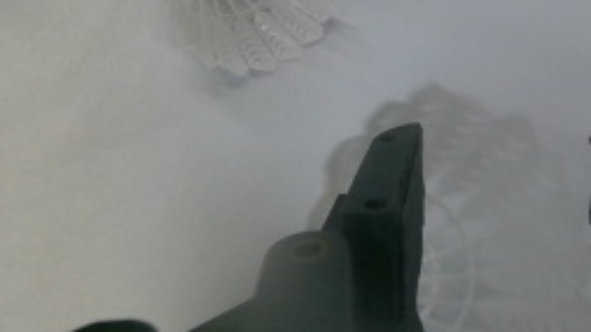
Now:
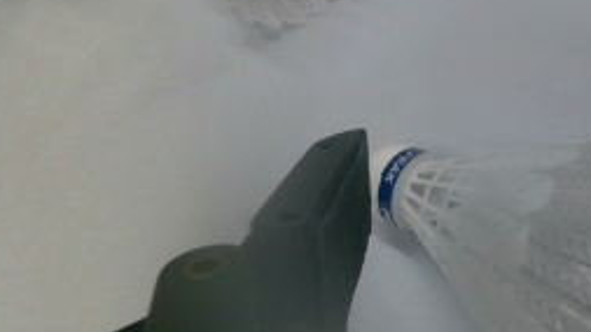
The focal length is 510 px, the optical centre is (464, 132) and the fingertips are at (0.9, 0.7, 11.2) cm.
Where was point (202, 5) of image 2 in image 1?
[155, 36]
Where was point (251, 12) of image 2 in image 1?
[213, 56]
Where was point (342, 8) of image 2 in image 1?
[317, 55]
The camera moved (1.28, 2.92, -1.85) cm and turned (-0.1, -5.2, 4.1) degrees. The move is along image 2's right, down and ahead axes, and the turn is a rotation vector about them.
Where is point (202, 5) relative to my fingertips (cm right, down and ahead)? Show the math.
Match in image 1: (155, 36)
Lens distortion: small
Corrected for the turn = (155, 36) rotated by (0.1, 5.2, -4.1) degrees = (209, 59)
Disparity in y = 59 - 5 = 54 px
Pixels from centre = 59 - 132 = -73 px
Depth = (focal length × move down - pixels from centre × move ahead) / disparity = (510 × 2.92 - (-73) × (-1.85)) / 54 = (1489.2 - 135.05) / 54 = 1354.15 / 54 = 25.1 cm
Right of the camera ≈ -13.0 cm
Down from the camera ≈ -6.3 cm
Offset = (right, down, depth) - fingertips = (-13.0, -6.3, 25.1) - (0.9, 0.7, 11.2) = (-13.9, -7.0, 13.9) cm
Would closing now pinch that exact spot? no
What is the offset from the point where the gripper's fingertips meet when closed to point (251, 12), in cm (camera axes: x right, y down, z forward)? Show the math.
Match in image 1: (213, 56)
Lens distortion: small
Corrected for the turn = (213, 56) rotated by (0.1, 5.2, -4.1) degrees = (264, 74)
Disparity in y = 74 - 12 = 62 px
Pixels from centre = 74 - 132 = -58 px
Depth = (focal length × move down - pixels from centre × move ahead) / disparity = (510 × 2.92 - (-58) × (-1.85)) / 62 = (1489.2 - 107.3) / 62 = 1381.9 / 62 = 22.3 cm
Right of the camera = (x - centre x) × depth / focal length = (251 - 464) × 22.3 / 510 = -9.3 cm
Down from the camera = (y - centre y) × depth / focal length = (12 - 132) × 22.3 / 510 = -5.2 cm
Offset = (right, down, depth) - fingertips = (-9.3, -5.2, 22.3) - (0.9, 0.7, 11.2) = (-10.2, -5.9, 11.1) cm
Would closing now pinch that exact spot? no
